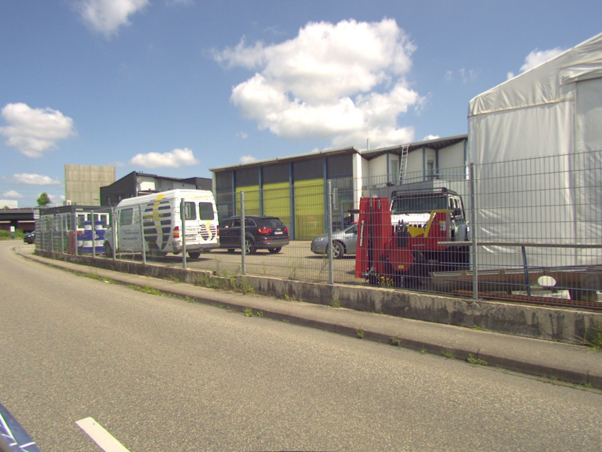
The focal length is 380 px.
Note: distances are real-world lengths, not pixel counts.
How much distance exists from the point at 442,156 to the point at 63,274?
852 inches

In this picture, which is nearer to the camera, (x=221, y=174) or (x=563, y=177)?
(x=563, y=177)

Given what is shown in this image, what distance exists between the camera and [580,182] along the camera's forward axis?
17.0 ft

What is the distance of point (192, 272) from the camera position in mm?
9804

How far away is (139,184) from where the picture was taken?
49674mm

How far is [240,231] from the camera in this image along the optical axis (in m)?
8.65

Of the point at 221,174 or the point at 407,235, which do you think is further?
the point at 221,174

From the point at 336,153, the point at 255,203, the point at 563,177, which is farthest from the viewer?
the point at 255,203

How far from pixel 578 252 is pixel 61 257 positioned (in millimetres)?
20607

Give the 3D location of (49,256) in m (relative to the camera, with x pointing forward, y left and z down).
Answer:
(20.70, 14.07, 1.66)

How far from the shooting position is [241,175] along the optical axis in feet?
106

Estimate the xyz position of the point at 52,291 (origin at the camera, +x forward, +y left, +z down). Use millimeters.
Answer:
(9604, 6423, 1648)

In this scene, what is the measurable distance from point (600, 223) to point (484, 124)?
2.02 metres

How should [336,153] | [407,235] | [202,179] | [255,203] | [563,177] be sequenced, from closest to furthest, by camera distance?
[563,177], [407,235], [336,153], [255,203], [202,179]

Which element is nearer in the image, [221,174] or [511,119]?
[511,119]

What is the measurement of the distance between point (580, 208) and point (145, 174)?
51944 millimetres

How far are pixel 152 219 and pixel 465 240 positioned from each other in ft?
37.1

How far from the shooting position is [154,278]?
11114mm

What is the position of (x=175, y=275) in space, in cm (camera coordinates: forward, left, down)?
(1039, 349, 132)

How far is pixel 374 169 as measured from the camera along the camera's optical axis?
88.6 ft

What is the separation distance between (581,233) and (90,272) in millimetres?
13445

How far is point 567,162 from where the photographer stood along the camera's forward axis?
5207 mm

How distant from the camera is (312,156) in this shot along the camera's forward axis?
27.6 m
